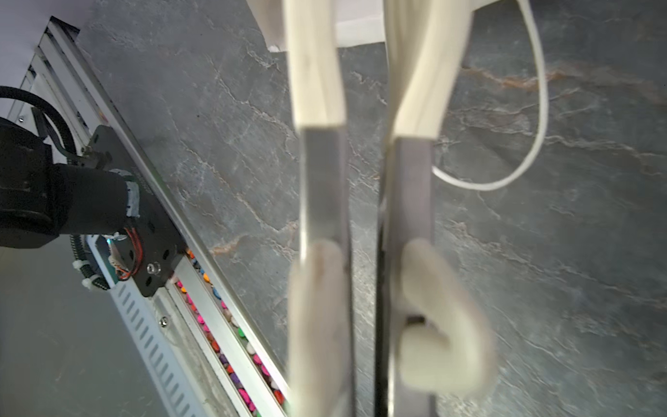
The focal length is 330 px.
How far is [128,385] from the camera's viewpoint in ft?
1.192

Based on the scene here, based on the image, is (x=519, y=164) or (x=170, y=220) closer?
(x=519, y=164)

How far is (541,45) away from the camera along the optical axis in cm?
19.2

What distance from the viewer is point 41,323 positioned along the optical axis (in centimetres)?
45.8

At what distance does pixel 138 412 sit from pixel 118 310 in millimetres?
101

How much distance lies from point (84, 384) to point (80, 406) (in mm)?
24

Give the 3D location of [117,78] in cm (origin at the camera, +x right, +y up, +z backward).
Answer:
(-25.7, 14.6, -42.1)

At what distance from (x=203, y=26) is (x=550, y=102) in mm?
329

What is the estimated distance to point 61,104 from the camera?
18.93 inches

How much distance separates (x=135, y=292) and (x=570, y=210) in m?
0.403

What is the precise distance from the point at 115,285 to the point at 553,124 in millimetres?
442

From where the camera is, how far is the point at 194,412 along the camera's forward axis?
31.4 centimetres

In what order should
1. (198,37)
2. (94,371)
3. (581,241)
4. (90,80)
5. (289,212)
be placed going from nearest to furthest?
(581,241) < (289,212) < (198,37) < (94,371) < (90,80)

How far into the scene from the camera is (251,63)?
312 mm

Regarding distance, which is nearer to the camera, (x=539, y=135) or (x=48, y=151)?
(x=539, y=135)

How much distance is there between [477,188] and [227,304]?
235 millimetres

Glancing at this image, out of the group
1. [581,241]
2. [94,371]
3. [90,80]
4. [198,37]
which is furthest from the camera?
[90,80]

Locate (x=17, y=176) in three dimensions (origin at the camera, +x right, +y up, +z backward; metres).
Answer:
(-0.235, 0.022, -0.269)

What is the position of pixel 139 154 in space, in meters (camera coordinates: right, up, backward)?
(-0.211, 0.055, -0.383)

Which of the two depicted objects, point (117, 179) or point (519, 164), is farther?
point (117, 179)

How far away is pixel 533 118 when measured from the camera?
7.51 inches

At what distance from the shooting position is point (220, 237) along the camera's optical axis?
0.315 m

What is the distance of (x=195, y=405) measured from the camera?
31.4cm
